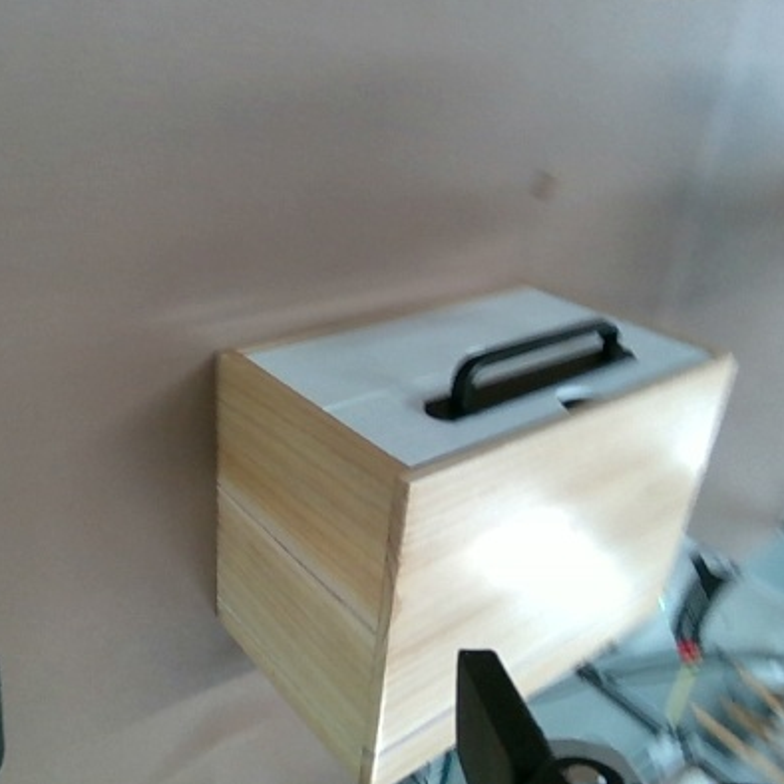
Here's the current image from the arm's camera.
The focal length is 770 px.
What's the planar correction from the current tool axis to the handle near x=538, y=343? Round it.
right 18 cm; up 5 cm
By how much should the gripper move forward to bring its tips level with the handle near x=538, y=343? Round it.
roughly 37 cm
